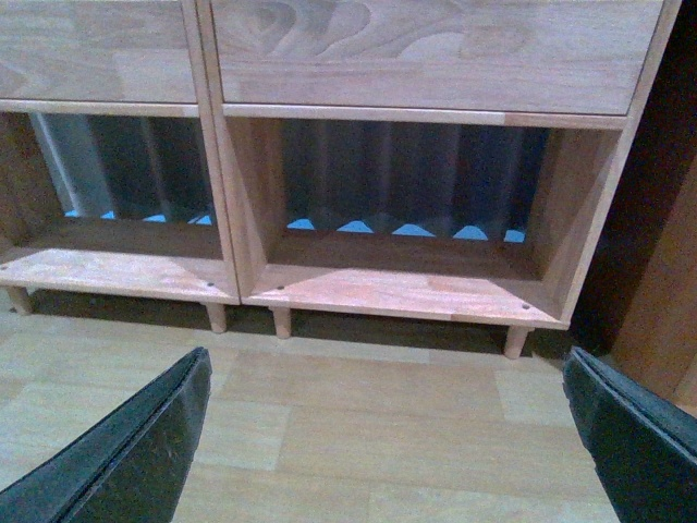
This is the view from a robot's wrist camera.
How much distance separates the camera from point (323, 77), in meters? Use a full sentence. From where the picture was taken, point (323, 77) is about 0.575 meters away.
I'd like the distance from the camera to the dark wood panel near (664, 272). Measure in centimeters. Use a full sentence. The distance from the camera to the dark wood panel near (664, 272) is 66.0 centimeters.
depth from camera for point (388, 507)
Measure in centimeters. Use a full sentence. The estimated depth of point (388, 507) from the camera is 61.2 centimeters.
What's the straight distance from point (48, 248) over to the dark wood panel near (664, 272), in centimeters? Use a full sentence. The direct distance between point (48, 248) and the dark wood panel near (664, 272) works out to 121.7 centimeters.
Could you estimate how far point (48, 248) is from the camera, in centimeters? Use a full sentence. The z-distance from the camera to point (48, 248) is 98.2 centimeters.
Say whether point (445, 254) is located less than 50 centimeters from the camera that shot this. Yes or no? no
